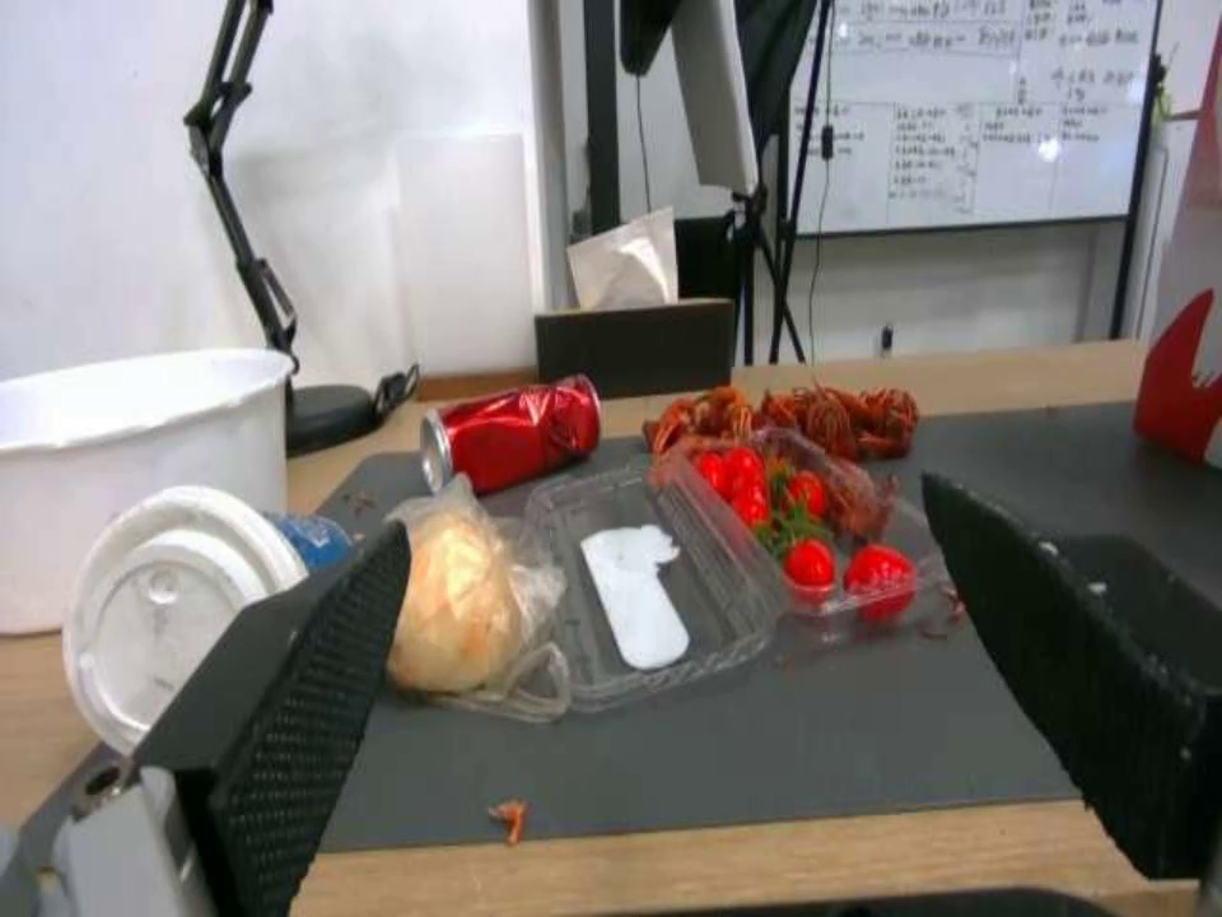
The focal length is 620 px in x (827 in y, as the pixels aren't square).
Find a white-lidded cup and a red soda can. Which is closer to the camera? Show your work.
White-lidded cup: pixel (167, 599), depth ~ 23.7 cm
Red soda can: pixel (512, 431), depth ~ 49.1 cm
Depths: 23.7 < 49.1
Answer: white-lidded cup
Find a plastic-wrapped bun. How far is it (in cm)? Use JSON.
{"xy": [463, 603], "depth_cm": 27.9}
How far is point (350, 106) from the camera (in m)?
0.744
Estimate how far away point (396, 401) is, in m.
0.739
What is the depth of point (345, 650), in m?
0.091
